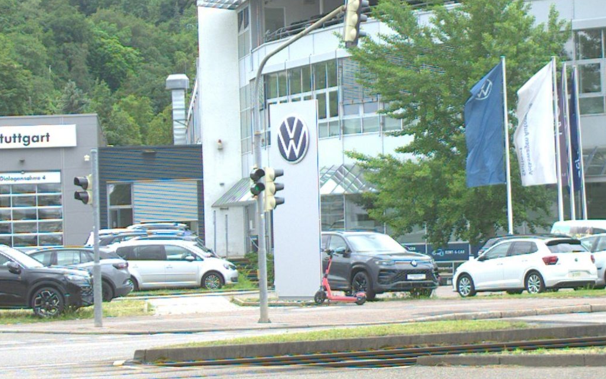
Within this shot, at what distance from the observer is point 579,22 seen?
2804 inches

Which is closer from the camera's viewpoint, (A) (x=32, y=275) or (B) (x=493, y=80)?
(A) (x=32, y=275)

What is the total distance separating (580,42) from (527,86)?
13.2ft

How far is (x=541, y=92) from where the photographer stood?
66.4 metres

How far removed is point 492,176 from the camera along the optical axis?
65182 mm

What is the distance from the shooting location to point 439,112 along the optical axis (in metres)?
69.3

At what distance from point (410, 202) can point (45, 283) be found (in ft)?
99.2

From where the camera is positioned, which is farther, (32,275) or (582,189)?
(582,189)

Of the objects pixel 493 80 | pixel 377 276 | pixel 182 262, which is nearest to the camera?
pixel 377 276

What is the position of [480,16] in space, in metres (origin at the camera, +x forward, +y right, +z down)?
(68.09, 5.92, -5.75)

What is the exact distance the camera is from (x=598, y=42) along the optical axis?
249 ft

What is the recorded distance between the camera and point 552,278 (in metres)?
48.6

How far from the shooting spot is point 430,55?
227ft

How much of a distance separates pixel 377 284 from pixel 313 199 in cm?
250

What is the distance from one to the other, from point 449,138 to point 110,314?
29569mm

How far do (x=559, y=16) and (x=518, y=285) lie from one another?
28.4 meters

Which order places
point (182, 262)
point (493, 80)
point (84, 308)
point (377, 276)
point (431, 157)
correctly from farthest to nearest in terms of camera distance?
point (431, 157) → point (493, 80) → point (182, 262) → point (377, 276) → point (84, 308)

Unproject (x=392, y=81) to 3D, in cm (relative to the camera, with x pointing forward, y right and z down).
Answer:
(7243, 318, -383)

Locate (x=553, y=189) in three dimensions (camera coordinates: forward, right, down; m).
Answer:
(70.62, 8.68, 0.01)

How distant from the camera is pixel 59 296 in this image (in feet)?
138

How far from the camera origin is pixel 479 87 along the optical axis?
74.5 meters

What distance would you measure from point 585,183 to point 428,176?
5.22 m
